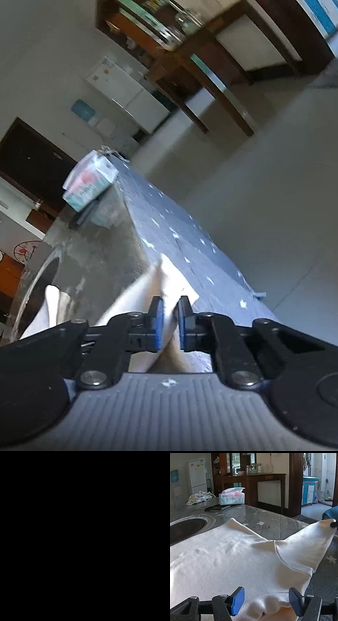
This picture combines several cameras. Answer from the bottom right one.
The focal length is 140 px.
the tissue box located at (x=232, y=496) range from camera: 25.0 inches
the crumpled cloth located at (x=198, y=496) observed depth: 36.5 inches
depth at the spot at pixel (x=231, y=550): 11.7 inches
the spot at pixel (x=239, y=458) camera distance: 145.2 inches
